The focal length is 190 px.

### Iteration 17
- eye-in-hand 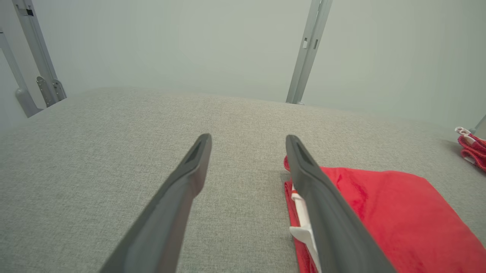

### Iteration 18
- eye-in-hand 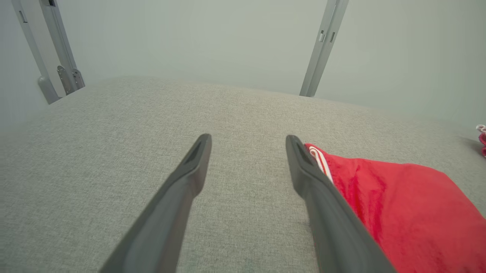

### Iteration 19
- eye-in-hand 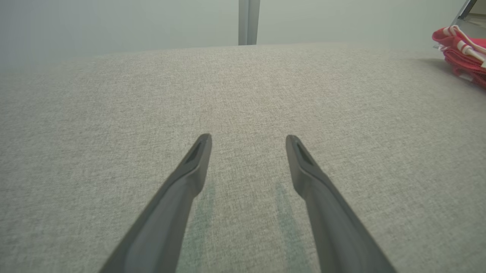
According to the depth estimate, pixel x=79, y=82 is 8.3 inches from the camera.
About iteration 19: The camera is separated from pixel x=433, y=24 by 31.7 inches.
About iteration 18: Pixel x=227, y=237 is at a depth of 6.9 inches.
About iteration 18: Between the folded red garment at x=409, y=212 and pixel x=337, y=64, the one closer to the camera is the folded red garment at x=409, y=212.
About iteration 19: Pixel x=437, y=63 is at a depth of 12.4 inches.
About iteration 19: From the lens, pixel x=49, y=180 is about 4.8 inches away.
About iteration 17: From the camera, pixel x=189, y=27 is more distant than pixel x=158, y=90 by 7.5 inches.
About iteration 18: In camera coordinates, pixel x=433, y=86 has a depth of 30.0 inches.
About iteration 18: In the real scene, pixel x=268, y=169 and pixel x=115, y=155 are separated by 7.8 inches, point to point.
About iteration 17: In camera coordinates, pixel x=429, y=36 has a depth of 26.8 inches.
